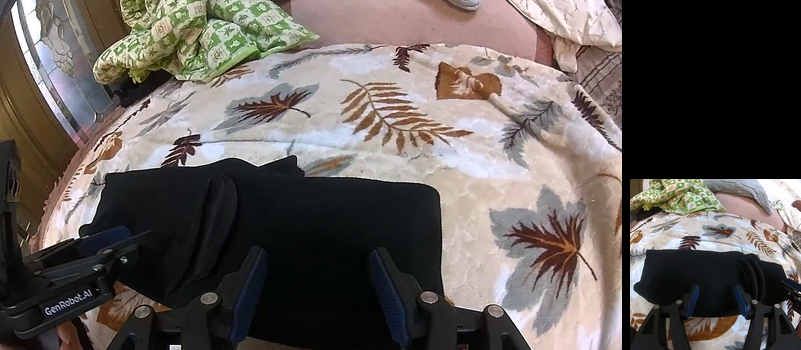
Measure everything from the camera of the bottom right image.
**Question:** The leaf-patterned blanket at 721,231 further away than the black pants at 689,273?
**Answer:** Yes

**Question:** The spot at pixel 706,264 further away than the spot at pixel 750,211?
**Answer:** No

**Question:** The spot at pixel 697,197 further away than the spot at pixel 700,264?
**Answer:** Yes

